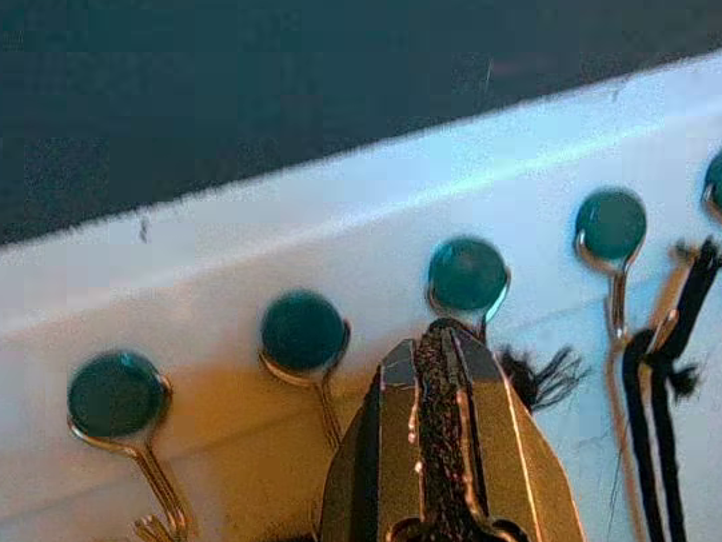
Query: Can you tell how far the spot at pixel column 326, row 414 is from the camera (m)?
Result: 0.126
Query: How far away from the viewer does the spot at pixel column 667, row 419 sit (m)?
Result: 0.151
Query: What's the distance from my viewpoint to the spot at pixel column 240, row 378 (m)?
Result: 0.120
